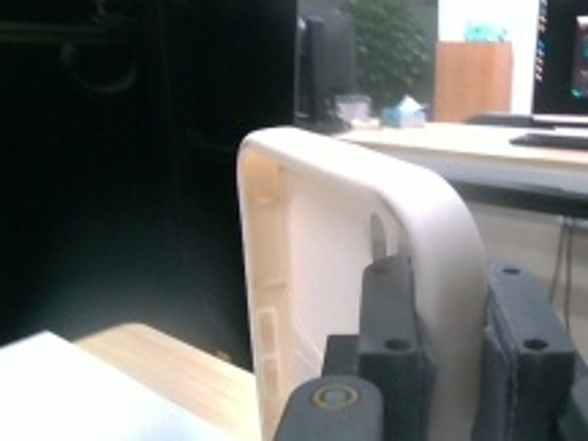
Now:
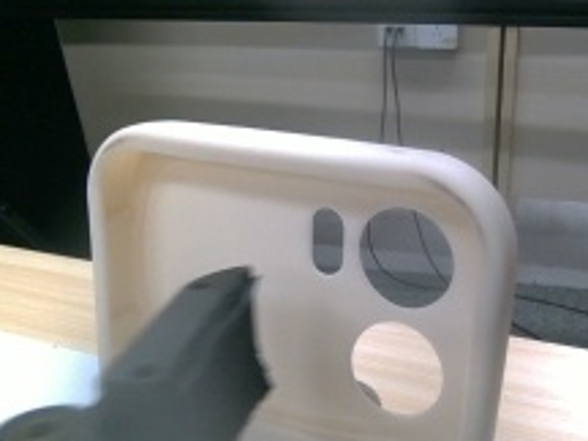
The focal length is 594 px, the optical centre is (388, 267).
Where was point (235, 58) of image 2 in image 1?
hidden
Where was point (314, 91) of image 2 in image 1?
[491, 252]
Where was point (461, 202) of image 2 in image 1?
moved
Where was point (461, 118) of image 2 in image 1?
out of view
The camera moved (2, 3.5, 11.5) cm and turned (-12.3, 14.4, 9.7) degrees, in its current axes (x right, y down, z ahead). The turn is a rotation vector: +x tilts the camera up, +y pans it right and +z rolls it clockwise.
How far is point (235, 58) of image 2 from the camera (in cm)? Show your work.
In image 1: hidden, so can't triangulate
Depth ~ 139.4 cm
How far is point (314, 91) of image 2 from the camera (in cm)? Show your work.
In image 1: (491, 252)
Lens distortion: small
Without the rotation = (491, 252) rotated by (12.3, -14.4, -9.7) degrees = (326, 118)
Disparity in y = 118 - 91 = 27 px
Pixels from centre = 118 - 267 = -149 px
Depth = (focal length * move down - pixels from centre * move ahead) / disparity = (594 * 3.5 - (-149) * 11.5) / 27 = (2079 - (-1713.5)) / 27 = 3792.5 / 27 = 140.5 cm
